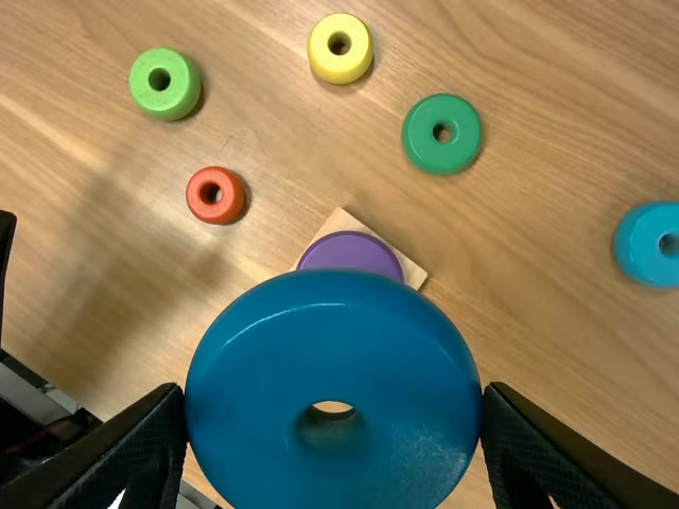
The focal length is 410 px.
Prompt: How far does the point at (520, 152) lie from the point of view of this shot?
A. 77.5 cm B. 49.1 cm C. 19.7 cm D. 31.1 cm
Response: D. 31.1 cm

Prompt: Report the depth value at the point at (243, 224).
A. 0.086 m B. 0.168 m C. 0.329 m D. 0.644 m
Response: C. 0.329 m

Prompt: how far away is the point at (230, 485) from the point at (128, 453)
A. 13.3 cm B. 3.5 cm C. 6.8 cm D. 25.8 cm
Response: B. 3.5 cm

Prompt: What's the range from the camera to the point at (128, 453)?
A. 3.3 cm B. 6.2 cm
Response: B. 6.2 cm

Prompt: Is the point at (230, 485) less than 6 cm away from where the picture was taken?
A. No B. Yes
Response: A. No

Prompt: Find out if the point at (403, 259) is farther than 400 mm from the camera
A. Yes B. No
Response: B. No

